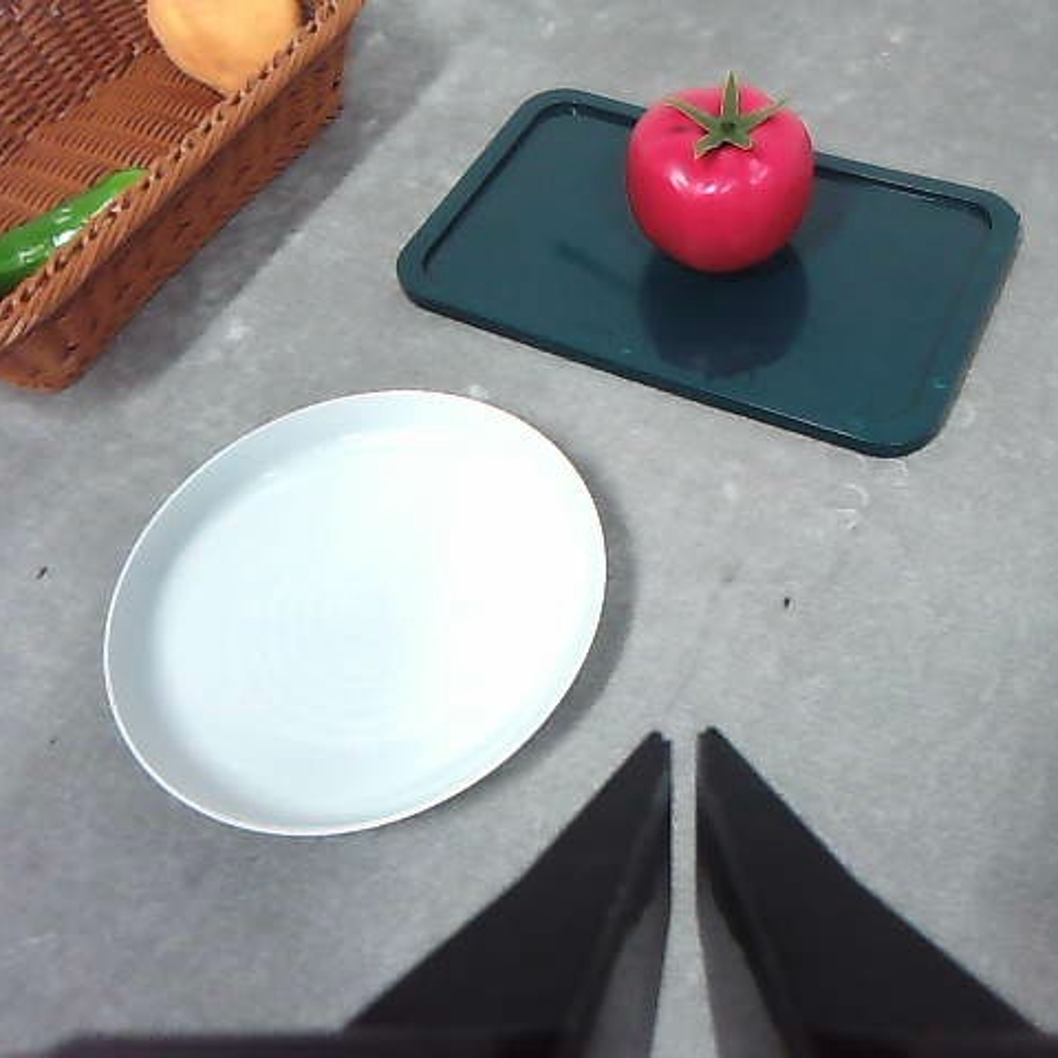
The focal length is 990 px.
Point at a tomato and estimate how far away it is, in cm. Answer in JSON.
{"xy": [717, 159], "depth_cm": 41.4}
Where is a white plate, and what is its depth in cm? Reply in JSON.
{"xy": [355, 611], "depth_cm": 38.0}
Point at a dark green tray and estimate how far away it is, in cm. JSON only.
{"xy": [840, 342], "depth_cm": 43.8}
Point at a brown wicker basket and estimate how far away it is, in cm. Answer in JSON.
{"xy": [71, 93], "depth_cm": 54.6}
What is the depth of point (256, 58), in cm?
49.9
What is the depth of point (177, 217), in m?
0.462
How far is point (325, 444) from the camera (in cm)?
41.5
